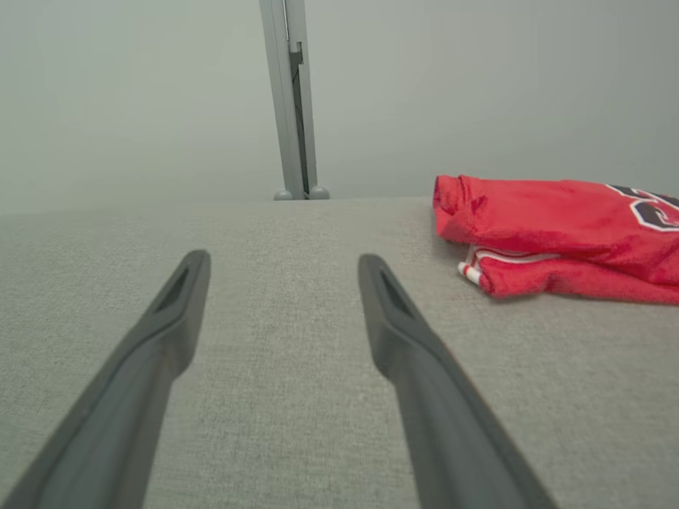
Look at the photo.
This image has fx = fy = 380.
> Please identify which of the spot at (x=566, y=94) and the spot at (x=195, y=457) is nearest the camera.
The closer one is the spot at (x=195, y=457).
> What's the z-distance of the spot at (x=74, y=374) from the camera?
About 22.2 centimeters.
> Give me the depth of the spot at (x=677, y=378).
Maybe 22.4 centimeters.
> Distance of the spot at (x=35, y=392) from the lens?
21.1 centimeters from the camera.
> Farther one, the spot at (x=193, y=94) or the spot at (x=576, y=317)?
Probably the spot at (x=193, y=94).
